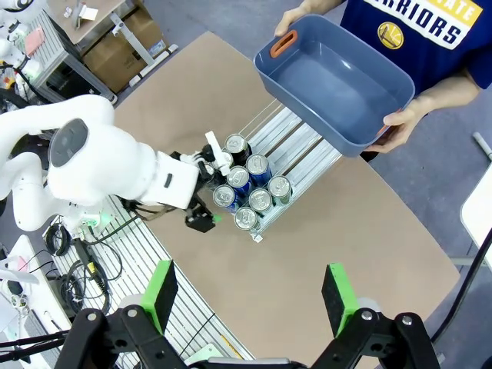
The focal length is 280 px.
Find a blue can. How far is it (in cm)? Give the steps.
Pixel: (238, 178)
Edges: (233, 188), (248, 174)
Size in pixels = sqrt((248 - 233)^2 + (188 - 174)^2) = 21 px
Real size: about 4.7 cm
Distance = focal length * real size / size in pixels = 280 * 4.7 / 21 = 62.7 cm
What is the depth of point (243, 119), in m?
0.82
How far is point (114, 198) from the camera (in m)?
0.99
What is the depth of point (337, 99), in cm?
54.0
